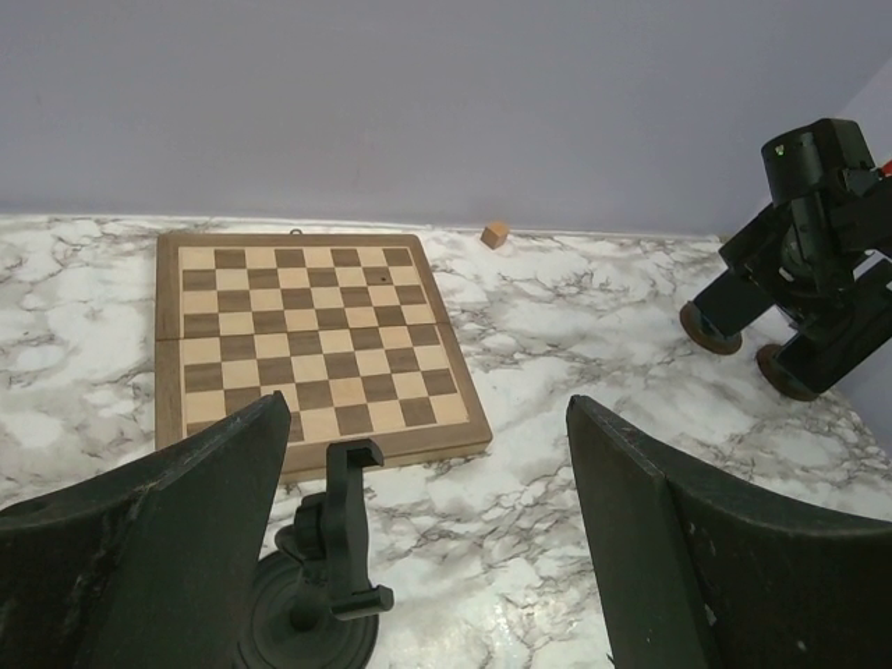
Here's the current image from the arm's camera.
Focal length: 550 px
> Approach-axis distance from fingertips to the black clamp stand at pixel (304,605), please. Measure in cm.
1.8cm
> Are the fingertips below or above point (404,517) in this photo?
above
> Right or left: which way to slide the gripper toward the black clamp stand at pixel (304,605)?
left
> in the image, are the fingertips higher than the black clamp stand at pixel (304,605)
yes
